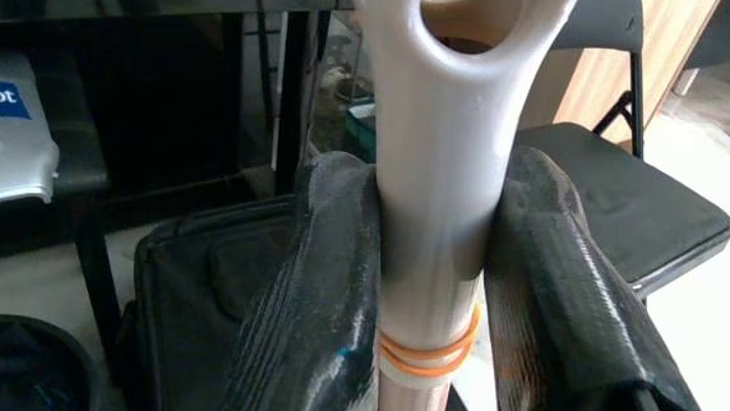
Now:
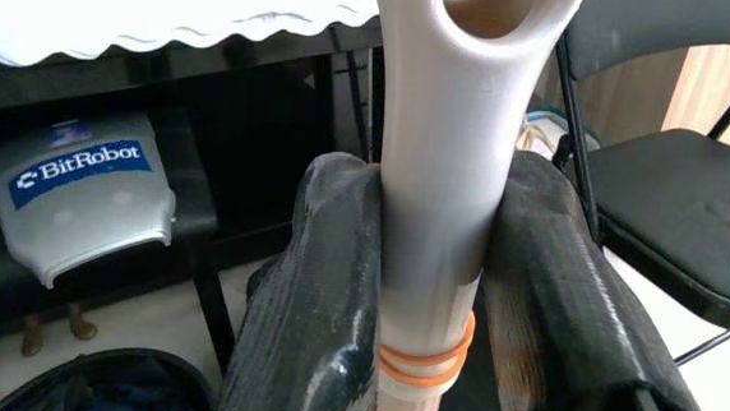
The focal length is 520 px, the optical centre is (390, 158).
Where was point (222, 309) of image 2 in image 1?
[107, 276]
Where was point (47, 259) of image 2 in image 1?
out of view
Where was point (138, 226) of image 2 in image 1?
[11, 180]
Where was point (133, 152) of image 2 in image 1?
[7, 96]
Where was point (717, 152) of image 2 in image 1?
[599, 147]
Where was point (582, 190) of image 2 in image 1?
hidden
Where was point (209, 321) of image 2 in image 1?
[90, 286]
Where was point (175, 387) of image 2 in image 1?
[46, 356]
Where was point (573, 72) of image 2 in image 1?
hidden
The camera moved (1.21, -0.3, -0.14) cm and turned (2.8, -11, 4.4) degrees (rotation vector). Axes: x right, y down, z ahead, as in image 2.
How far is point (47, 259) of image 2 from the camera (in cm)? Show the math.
Same point in image 1: out of view, so can't triangulate
Depth by eye ≈ 51.3 cm
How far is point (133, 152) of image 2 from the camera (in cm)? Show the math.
Same point in image 1: (7, 96)
Lens distortion: small
With the camera's turn undone = (7, 96) rotated by (-2.8, 11, -4.4) degrees = (142, 150)
Parallax in x = 142 - 133 = 9 px, too small to triangulate
Depth by eye ≈ 62.4 cm
